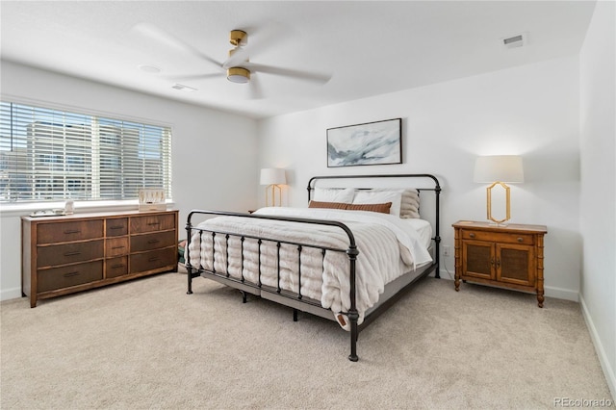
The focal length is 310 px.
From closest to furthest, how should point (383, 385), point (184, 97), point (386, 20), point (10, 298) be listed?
1. point (383, 385)
2. point (386, 20)
3. point (10, 298)
4. point (184, 97)

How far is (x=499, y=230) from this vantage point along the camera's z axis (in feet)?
10.00

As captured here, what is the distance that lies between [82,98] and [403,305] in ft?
14.3

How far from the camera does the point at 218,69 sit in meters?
3.19

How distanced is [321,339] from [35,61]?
12.8ft

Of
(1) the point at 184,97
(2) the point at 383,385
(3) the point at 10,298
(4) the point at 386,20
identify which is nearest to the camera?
(2) the point at 383,385

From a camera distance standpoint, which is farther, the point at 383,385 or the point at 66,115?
the point at 66,115

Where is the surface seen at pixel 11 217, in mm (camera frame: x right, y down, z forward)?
(-3097, 126, 3189)

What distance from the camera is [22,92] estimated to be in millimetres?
3256

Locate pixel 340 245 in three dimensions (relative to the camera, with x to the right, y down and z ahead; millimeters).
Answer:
(231, 293, 2193)

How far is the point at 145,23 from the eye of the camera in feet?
7.88

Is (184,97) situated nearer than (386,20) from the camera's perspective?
No

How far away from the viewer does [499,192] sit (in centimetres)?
347

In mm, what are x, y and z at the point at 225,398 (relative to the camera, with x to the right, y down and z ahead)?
(-446, 1052, 1658)

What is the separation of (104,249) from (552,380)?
4153mm

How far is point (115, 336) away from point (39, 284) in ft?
4.50

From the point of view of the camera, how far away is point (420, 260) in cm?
297

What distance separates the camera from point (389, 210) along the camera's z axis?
362 cm

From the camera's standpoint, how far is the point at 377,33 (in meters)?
2.59

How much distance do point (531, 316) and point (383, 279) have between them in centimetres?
149

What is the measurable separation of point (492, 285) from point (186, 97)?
4.55 metres

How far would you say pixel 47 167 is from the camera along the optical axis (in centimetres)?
348

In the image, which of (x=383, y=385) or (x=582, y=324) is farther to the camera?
(x=582, y=324)
